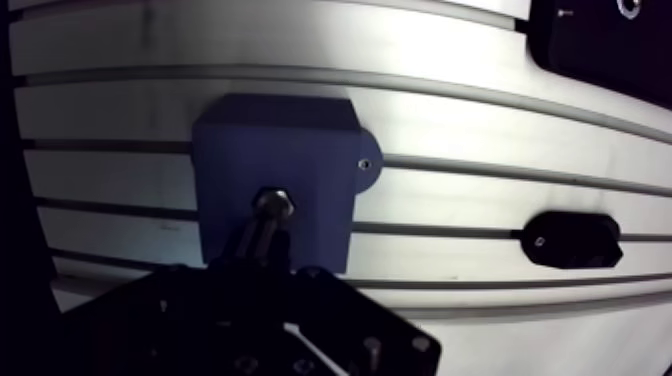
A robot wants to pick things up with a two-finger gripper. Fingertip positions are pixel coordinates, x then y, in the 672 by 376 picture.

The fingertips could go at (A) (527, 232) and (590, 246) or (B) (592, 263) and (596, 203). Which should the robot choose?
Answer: B

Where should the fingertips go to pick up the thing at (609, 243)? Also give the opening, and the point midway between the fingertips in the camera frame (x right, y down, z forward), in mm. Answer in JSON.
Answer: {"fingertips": [[550, 277], [572, 197]], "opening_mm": 75, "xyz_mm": [181, 33, 262]}

